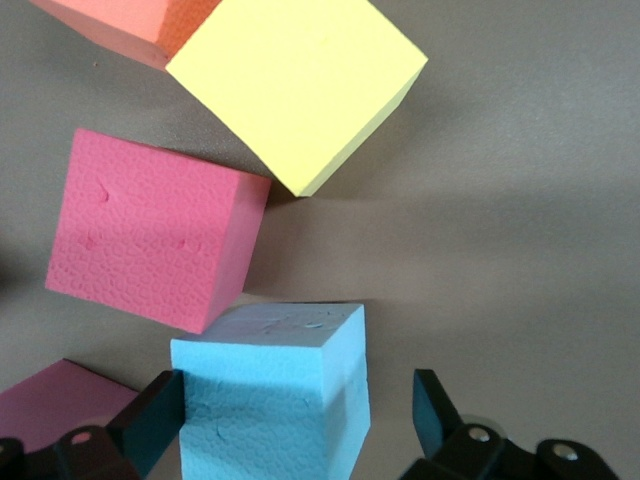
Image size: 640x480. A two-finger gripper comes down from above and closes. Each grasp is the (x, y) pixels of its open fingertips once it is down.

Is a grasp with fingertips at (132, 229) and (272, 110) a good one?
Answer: No

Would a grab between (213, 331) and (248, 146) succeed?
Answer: Yes

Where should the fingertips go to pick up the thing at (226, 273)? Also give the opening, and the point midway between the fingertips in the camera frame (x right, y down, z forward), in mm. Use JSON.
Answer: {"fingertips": [[137, 320], [193, 119]], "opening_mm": 89, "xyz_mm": [-67, -9, 162]}

